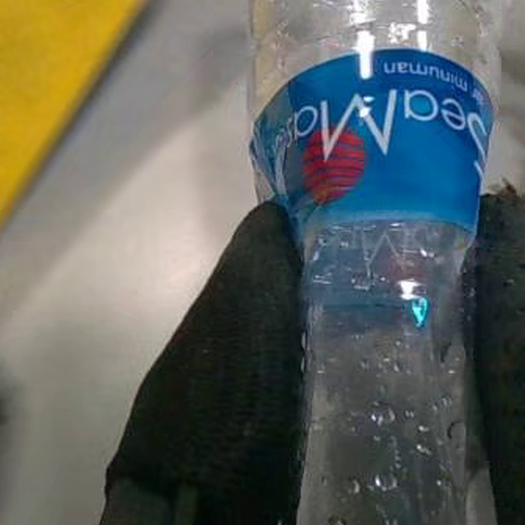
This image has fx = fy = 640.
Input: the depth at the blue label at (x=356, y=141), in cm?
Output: Close to 8.4 cm.
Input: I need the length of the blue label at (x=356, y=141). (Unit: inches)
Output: It comes to about 1.4 in.
